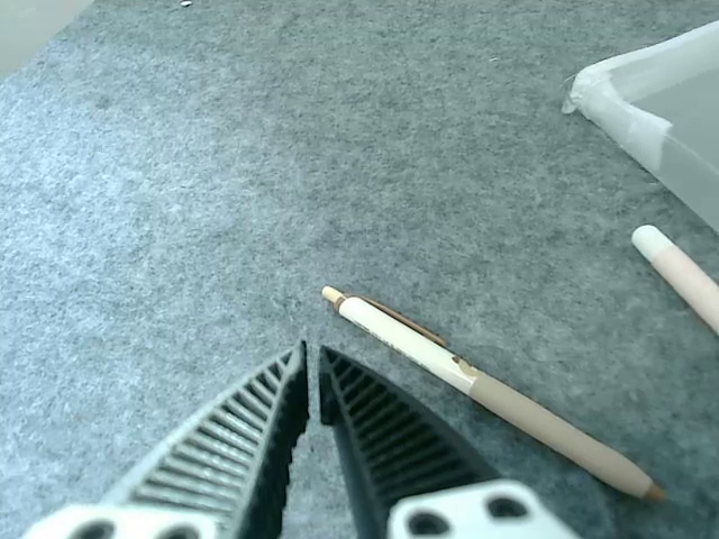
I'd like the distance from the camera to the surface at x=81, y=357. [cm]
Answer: The camera is 22.3 centimetres from the surface at x=81, y=357.
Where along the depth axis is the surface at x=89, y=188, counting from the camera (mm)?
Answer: The camera is 275 millimetres from the surface at x=89, y=188.
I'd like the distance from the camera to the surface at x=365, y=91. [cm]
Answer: Roughly 27.0 centimetres.
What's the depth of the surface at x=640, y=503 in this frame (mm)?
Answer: It's about 158 millimetres away.
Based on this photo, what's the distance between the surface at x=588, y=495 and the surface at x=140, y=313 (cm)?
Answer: About 19.1 centimetres.
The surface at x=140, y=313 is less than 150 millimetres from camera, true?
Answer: no
